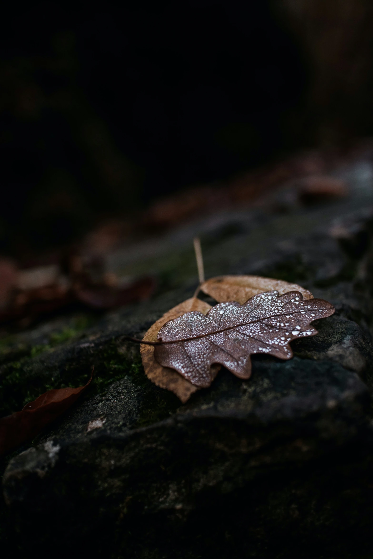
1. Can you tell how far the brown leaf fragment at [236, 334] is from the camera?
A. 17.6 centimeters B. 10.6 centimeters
A
